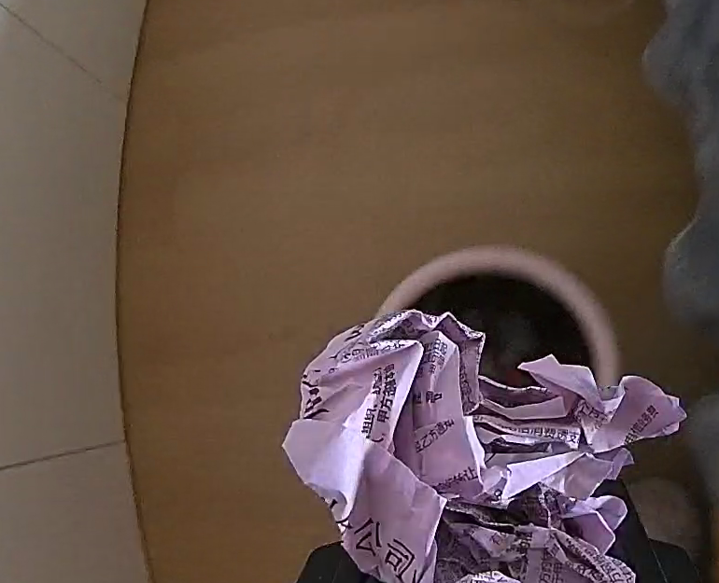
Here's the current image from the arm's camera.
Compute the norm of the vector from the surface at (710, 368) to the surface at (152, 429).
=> ~644 millimetres
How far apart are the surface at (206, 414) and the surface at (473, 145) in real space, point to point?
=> ~425 millimetres
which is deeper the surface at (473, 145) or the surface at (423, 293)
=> the surface at (473, 145)
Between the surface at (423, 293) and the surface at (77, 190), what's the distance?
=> ~448 millimetres
